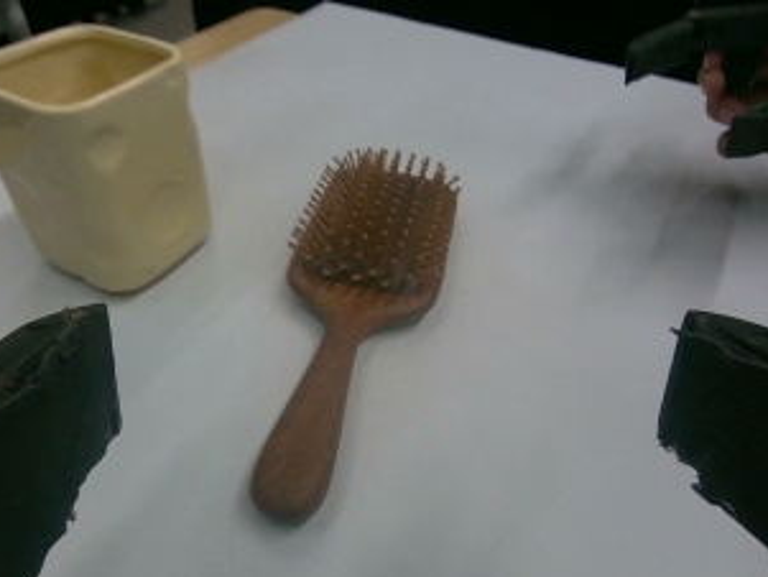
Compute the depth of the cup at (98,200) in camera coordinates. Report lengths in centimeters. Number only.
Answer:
26
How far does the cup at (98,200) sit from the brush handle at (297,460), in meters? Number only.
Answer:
0.15
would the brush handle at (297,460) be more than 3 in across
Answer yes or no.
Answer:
no
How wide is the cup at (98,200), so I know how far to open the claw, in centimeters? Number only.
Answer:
10
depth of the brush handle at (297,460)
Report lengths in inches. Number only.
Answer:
9
